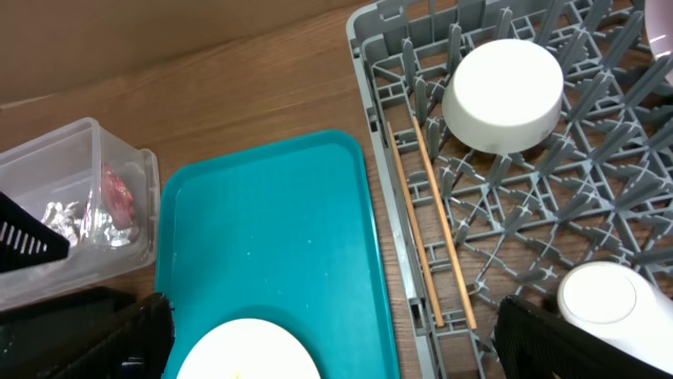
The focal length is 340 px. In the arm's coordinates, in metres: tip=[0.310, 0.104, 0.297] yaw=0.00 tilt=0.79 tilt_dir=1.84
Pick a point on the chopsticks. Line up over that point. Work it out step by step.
Chopsticks: at (443, 220)
Spot straight below the gripper: (404, 306)
Gap right in the image ≈ 0.047 m
Gap up in the image ≈ 0.087 m
Image right, in the arm's axes = (cos(yaw), sin(yaw)) = (cos(0.00), sin(0.00)) = (1.000, 0.000)
Image up, in the arm's axes = (-sin(yaw), cos(yaw)) = (0.000, 1.000)
Move = gap right × image right + gap up × image up = 0.047 × (1.000, 0.000) + 0.087 × (0.000, 1.000) = (0.047, 0.087) m
Goal = tip + move = (0.310, 0.104) + (0.047, 0.087) = (0.357, 0.191) m
Length of the move = √(0.047² + 0.087²) = 0.099 m
Already lined up (within 0.02 m)? 0.099 ≥ 0.02, so no
